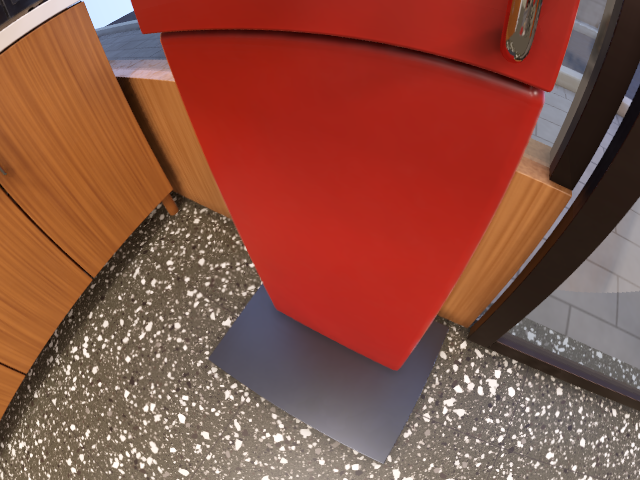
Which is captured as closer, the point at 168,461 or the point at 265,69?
the point at 265,69

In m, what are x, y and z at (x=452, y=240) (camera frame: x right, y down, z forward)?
(0.115, 0.000, 0.265)

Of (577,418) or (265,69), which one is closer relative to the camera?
(265,69)

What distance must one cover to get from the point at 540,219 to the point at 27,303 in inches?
44.73

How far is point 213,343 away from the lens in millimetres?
779

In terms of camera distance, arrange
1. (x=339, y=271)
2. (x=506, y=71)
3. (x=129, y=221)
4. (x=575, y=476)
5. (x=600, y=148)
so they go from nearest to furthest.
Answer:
(x=506, y=71), (x=339, y=271), (x=575, y=476), (x=129, y=221), (x=600, y=148)

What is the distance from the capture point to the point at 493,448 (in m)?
0.565

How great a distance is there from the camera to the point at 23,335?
59.7 cm

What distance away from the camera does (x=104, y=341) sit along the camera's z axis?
78.9 centimetres

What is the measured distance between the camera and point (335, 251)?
0.392 metres

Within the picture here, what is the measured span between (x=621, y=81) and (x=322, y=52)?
0.322 m

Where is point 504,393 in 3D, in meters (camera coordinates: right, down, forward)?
(0.450, 0.374, 0.637)

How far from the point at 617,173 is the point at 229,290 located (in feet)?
2.880

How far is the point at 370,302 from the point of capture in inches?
17.84

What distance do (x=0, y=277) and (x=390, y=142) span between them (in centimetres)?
89.1

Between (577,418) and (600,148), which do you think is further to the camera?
(600,148)

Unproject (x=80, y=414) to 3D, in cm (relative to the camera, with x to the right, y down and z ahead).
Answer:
(-69.1, 50.4, 65.5)

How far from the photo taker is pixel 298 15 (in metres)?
0.161

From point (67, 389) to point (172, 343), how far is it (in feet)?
1.367

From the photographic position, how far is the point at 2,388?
53.4cm

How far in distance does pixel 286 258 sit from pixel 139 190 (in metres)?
0.627

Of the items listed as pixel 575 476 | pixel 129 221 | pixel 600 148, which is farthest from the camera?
pixel 600 148

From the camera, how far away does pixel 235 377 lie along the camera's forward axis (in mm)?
697
